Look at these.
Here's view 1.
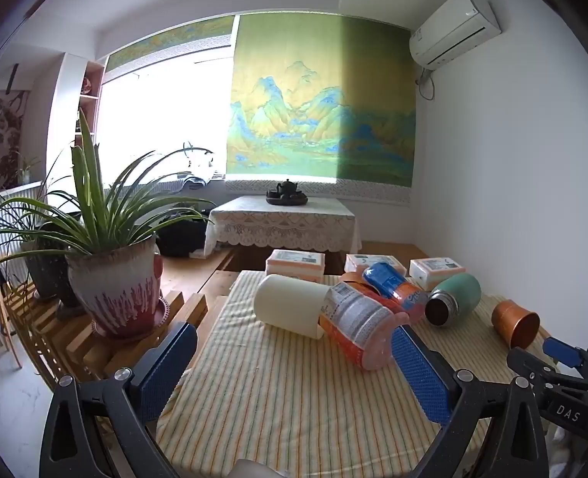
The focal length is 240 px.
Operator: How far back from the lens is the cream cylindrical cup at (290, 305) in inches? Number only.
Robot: 11.4
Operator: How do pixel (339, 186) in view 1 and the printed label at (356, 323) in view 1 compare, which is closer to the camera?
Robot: printed label at (356, 323) in view 1
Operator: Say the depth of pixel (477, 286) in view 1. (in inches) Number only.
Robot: 12.6
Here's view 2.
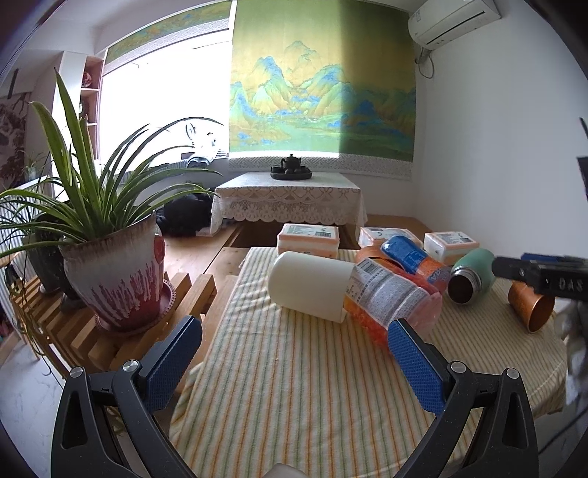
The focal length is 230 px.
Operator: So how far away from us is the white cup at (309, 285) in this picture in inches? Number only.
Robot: 9.9
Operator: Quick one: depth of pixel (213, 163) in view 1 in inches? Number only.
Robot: 92.9
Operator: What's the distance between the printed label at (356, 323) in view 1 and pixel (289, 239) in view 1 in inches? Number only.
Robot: 36.0
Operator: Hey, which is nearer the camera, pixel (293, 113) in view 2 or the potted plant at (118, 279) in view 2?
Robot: potted plant at (118, 279) in view 2
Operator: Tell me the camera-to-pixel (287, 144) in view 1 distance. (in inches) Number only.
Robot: 65.4
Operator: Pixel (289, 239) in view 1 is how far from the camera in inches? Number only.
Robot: 44.8
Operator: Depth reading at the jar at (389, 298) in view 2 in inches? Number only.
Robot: 7.9
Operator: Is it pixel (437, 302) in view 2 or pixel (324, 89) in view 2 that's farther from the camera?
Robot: pixel (324, 89) in view 2
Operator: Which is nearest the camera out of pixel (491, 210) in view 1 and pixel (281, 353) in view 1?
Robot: pixel (281, 353) in view 1
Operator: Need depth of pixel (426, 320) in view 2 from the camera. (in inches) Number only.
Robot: 7.8
